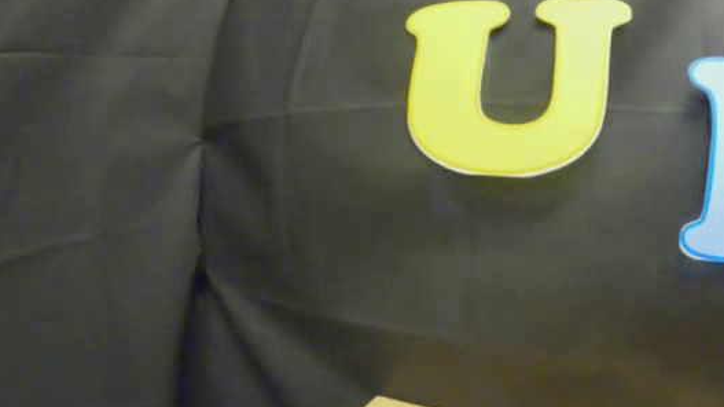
From the look of it, point <521, 303> is 61.6 centimeters from the camera.
Point <521, 303> and point <370, 322> sit about 28.8 centimeters from each other.
Seen from the camera, point <318, 114> lies at a depth of 83.3 centimeters.
Of point <370, 322> and point <540, 234>, the more distant from the viewpoint is point <370, 322>.
Point <524, 32> lies at roughly 62.1 centimeters from the camera.
Point <577, 88> is at a depth of 55.9 centimeters.
Relative to the camera, point <220, 270> sits at a depth of 101.1 centimeters.
